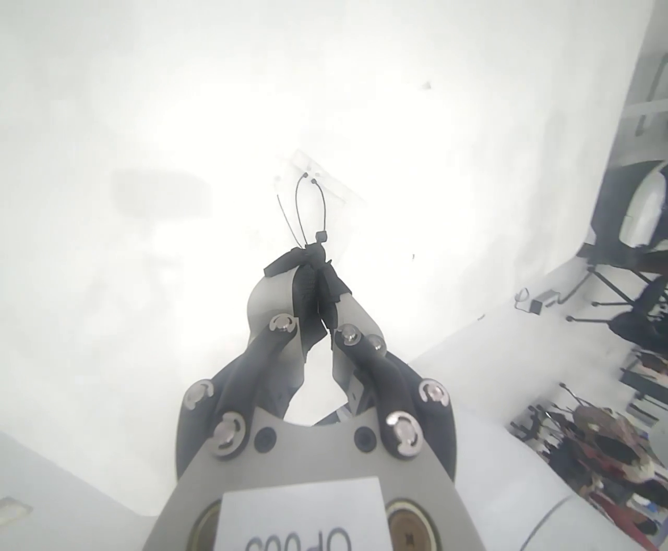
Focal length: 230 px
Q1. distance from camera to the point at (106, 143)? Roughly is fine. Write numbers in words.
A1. Eighteen centimetres.

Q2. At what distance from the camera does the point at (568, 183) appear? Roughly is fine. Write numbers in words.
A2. Forty-six centimetres.

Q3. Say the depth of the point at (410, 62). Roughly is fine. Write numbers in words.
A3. Twenty-six centimetres.

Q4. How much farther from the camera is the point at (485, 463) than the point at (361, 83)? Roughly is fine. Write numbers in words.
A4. Twelve centimetres.

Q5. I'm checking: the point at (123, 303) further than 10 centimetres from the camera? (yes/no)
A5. Yes.

